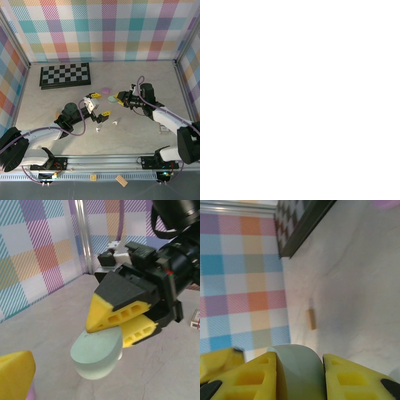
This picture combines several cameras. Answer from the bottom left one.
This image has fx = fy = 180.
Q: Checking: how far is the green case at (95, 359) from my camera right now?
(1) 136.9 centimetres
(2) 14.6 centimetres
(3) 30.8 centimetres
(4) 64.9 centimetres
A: (2) 14.6 centimetres
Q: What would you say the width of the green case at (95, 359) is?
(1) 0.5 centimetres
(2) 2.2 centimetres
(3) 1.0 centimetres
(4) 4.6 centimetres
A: (4) 4.6 centimetres
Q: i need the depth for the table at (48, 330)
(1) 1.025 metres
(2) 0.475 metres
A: (2) 0.475 metres
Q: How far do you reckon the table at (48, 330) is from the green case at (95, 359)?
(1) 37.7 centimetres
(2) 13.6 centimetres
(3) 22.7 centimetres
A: (1) 37.7 centimetres
